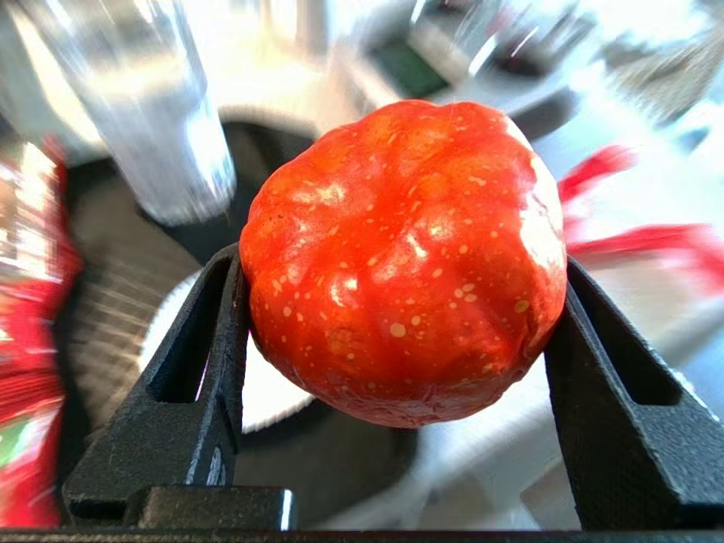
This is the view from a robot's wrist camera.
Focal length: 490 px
pixel (x=698, y=264) distance from lens = 307 mm
larger camera distance pixel (x=9, y=407) or pixel (x=626, y=296) = Pixel (x=626, y=296)
pixel (x=9, y=407) → pixel (x=698, y=264) length = 389 mm
pixel (x=4, y=369) z-depth = 227 mm
pixel (x=292, y=421)/pixel (x=624, y=211) closer to camera = Pixel (x=292, y=421)
pixel (x=0, y=328) depth = 238 mm
direct distance pixel (x=626, y=296)–pixel (x=624, y=211) = 62 mm
